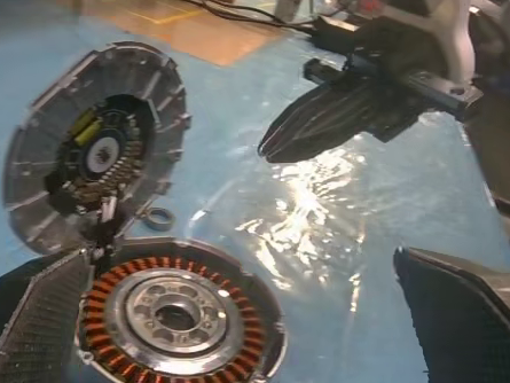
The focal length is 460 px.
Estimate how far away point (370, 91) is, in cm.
24.2
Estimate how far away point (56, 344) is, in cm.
8.7
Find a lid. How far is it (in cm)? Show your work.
Location: (101, 137)
Endpoints: (10, 222), (179, 77)
Span in the image = sqrt((179 - 10)^2 + (222 - 77)^2) = 223 px
Real span ≈ 8.9 cm
Depth = focal length * real span / span in the image = 460 * 8.9 / 223 = 18.4 cm
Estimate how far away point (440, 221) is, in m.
0.384
